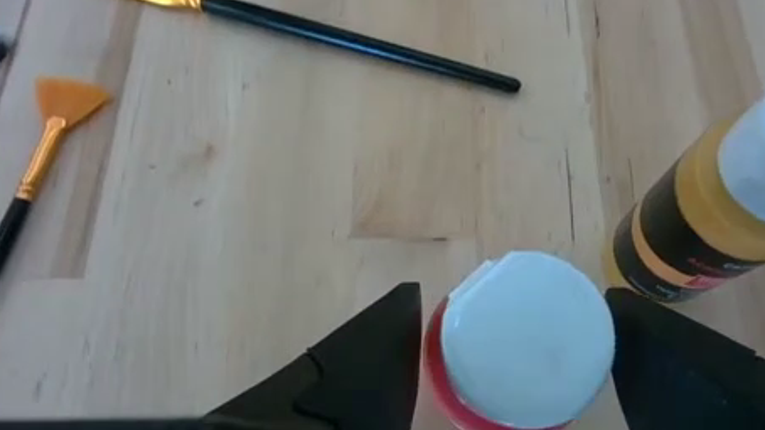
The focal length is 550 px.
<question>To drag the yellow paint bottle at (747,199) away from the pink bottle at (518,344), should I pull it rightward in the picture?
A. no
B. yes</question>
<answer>B. yes</answer>
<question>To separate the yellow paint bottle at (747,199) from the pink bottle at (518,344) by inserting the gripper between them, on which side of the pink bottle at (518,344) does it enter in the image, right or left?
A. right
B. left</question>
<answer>A. right</answer>
